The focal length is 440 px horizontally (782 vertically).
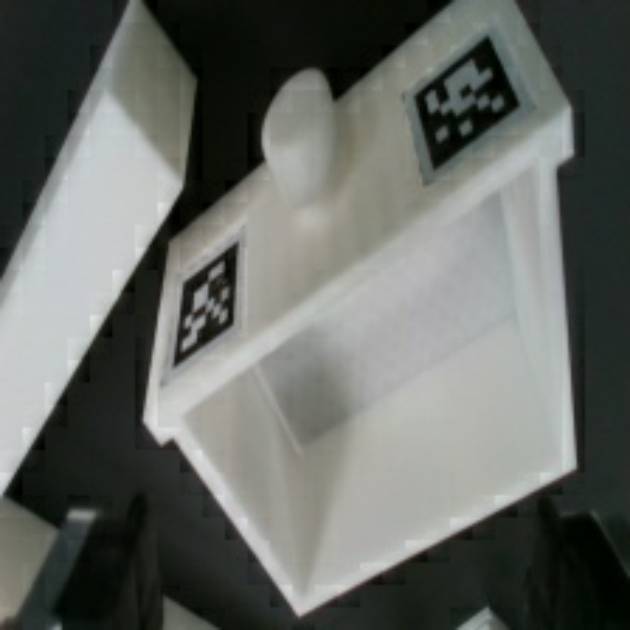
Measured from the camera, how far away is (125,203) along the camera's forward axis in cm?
11.3

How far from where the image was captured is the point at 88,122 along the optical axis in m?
0.11

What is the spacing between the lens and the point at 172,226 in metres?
0.15

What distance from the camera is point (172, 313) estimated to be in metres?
0.14

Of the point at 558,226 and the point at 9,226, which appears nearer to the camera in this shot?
the point at 558,226

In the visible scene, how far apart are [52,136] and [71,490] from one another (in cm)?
10.4

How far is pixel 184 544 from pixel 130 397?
6.4cm

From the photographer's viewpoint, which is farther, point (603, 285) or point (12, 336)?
point (603, 285)

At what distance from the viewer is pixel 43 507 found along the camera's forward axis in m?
0.20

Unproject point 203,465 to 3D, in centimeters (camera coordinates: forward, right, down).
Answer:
(13.2, -3.4, 2.6)

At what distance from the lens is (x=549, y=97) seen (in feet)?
0.32

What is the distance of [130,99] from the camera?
0.354 ft

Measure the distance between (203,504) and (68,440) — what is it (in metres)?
0.06

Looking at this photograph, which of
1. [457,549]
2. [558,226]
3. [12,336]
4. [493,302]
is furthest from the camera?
[457,549]

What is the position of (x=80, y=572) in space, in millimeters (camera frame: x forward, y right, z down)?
(70, -38, 23)

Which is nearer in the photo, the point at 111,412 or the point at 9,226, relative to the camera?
the point at 9,226

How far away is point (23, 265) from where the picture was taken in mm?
119

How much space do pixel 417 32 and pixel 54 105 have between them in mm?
108

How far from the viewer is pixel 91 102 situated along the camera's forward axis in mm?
118

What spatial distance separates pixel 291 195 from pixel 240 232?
0.03m

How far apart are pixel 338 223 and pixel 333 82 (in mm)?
32

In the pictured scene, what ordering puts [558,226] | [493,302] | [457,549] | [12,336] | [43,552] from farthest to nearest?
[457,549]
[43,552]
[493,302]
[12,336]
[558,226]

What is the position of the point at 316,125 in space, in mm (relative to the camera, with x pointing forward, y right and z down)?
(106, -1, -25)
